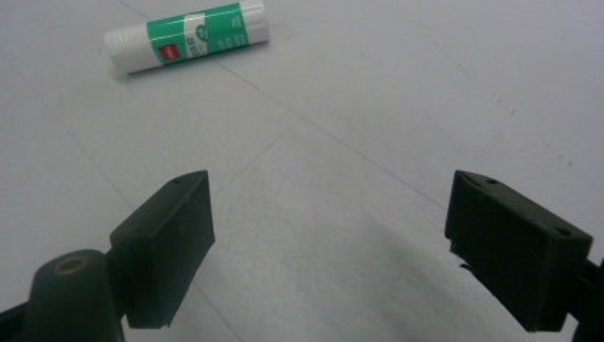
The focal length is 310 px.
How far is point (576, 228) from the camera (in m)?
0.062
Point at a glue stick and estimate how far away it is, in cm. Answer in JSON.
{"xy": [154, 44], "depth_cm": 18.3}
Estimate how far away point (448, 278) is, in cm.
12.0
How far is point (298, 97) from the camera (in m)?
0.176
